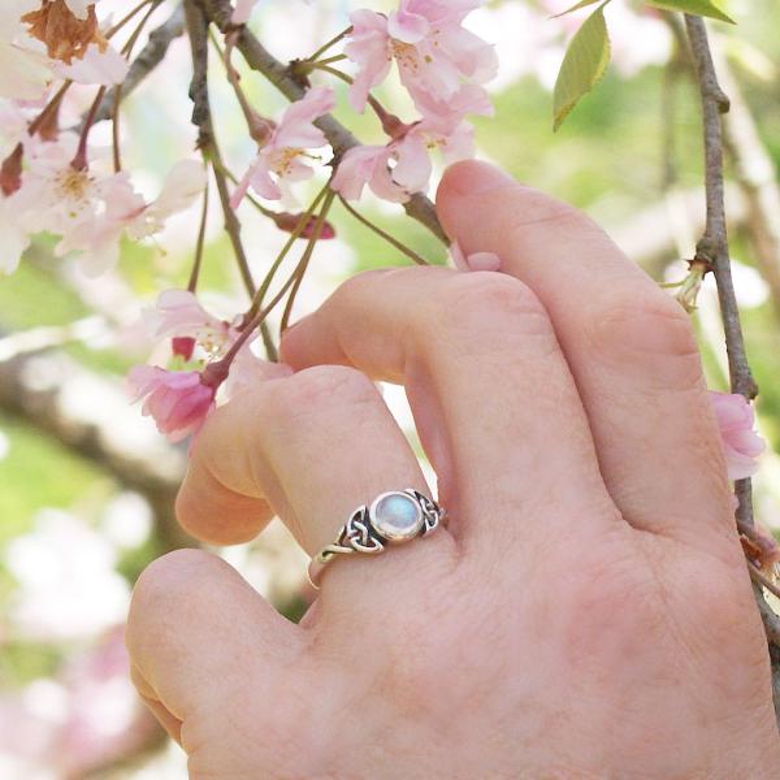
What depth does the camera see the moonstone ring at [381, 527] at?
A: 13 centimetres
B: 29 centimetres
B
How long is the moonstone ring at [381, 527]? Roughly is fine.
2 centimetres
